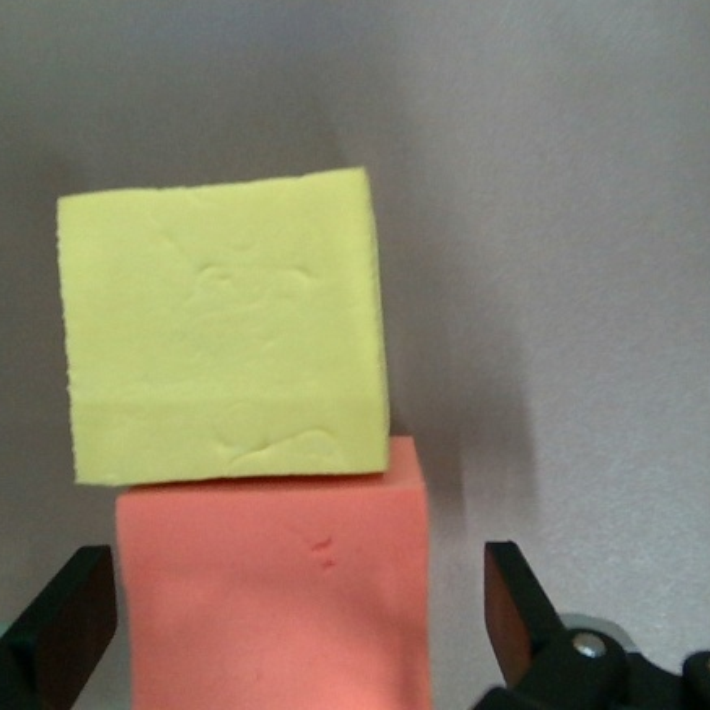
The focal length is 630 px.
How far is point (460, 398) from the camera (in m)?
0.177
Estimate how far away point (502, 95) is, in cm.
17.6
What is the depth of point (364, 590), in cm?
12.4
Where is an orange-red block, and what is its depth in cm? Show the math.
Location: (281, 595)
Edge pixels: (121, 576), (428, 571)
Size in the image = sqrt((428 - 121)**2 + (576 - 571)**2) = 307 px
Real size ~ 6.2 cm
Depth = focal length * real size / size in the image = 630 * 6.2 / 307 = 12.7 cm
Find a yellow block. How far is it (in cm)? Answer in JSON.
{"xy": [223, 330], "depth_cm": 12.4}
